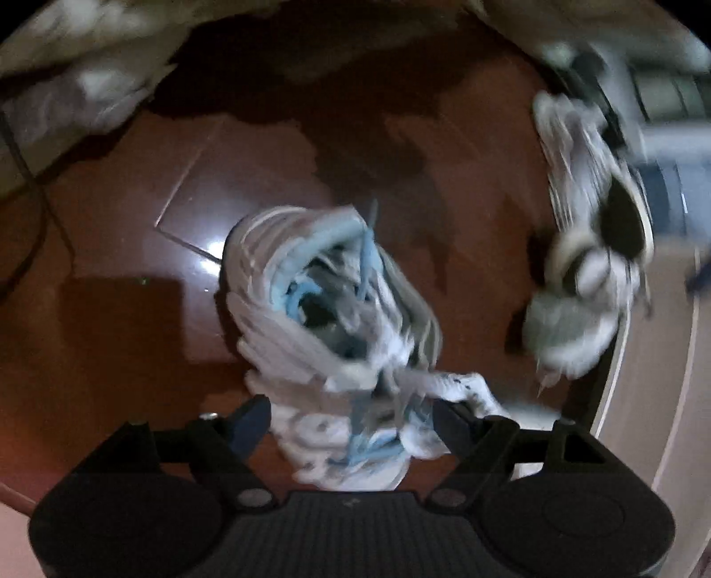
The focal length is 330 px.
extra depth of the point at column 333, row 197 over the point at column 139, row 162 = 7.5 centimetres.
nearer the camera, the point at column 265, row 88 or the point at column 525, row 81 = The point at column 265, row 88.
depth of the point at column 482, row 184 = 32.2 centimetres.
closer to camera (the point at column 199, row 324 vs the point at column 506, row 359) = The point at column 199, row 324.
real distance the point at column 265, row 88 to the point at column 525, row 81 = 42.9 centimetres.
Euclidean the point at column 506, row 359–the point at column 482, row 184 = 21.4 centimetres.
